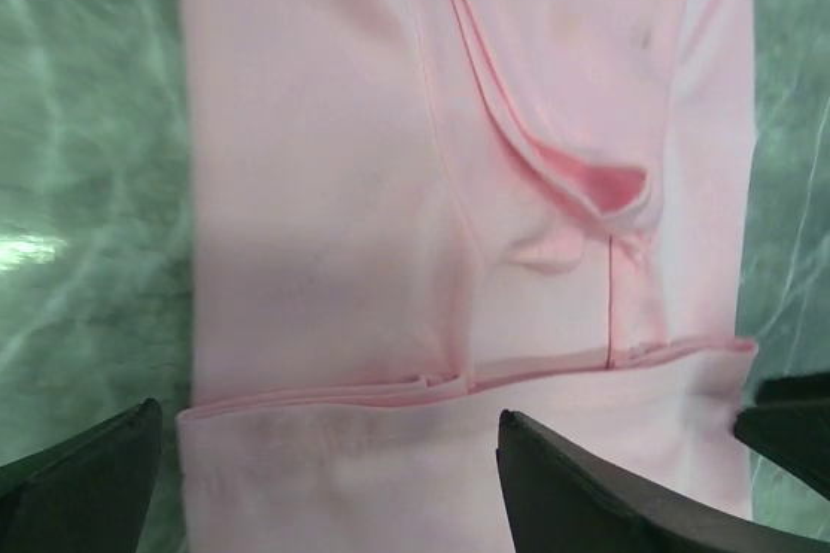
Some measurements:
Query: Can you confirm the jaws are lined up with the pink cloth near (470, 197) to within 1 inch? (Y/N)
Result: N
Query: How much does the wrist need to advance for the fingertips to be even with the pink cloth?
Result: 4.2 inches
